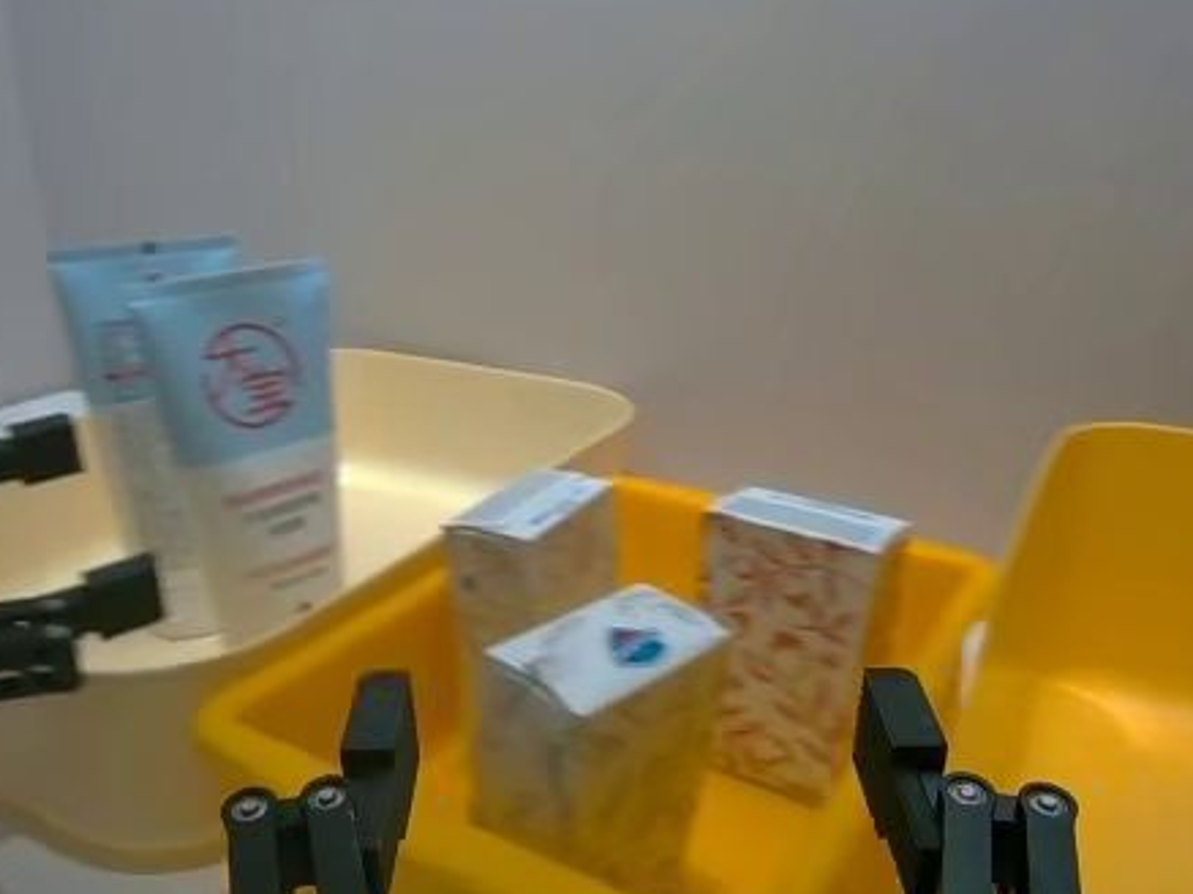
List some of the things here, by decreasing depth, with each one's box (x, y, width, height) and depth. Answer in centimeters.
1. light blue tube: [49, 237, 191, 401], 43.9 cm
2. light blue tube: [131, 259, 209, 384], 38.7 cm
3. small patterned box: [703, 488, 207, 313], 35.7 cm
4. small patterned box: [444, 469, 172, 240], 34.8 cm

